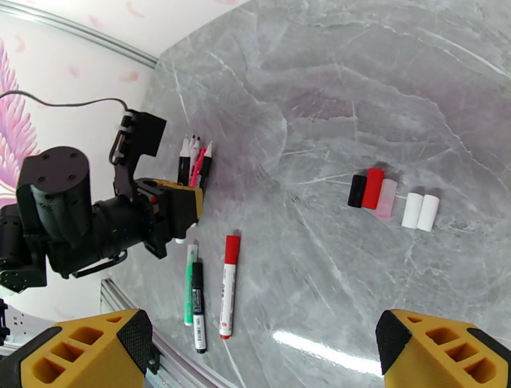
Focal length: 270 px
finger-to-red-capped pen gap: 260 mm
